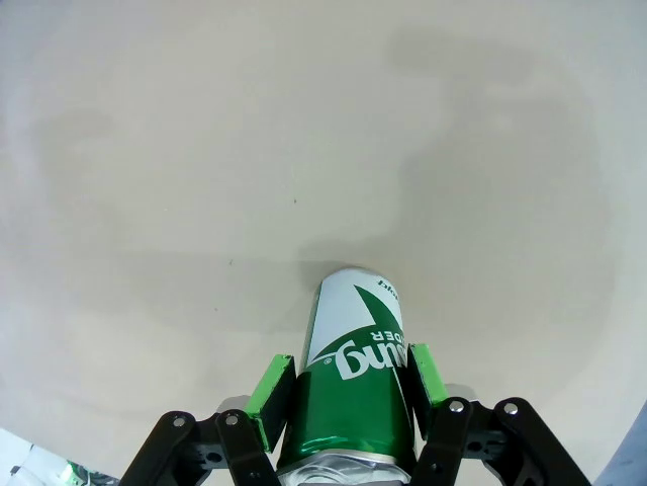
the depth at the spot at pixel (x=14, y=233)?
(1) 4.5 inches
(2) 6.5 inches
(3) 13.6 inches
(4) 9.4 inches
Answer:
4
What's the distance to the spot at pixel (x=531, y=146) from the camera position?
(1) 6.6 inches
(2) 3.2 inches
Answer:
1
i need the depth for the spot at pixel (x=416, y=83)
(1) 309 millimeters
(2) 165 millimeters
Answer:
2
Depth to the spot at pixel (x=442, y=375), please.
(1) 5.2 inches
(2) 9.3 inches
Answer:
2
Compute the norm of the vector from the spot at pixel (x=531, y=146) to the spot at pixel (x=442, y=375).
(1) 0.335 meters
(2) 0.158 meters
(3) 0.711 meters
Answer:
2
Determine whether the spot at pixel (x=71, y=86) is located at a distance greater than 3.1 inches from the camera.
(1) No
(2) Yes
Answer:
2
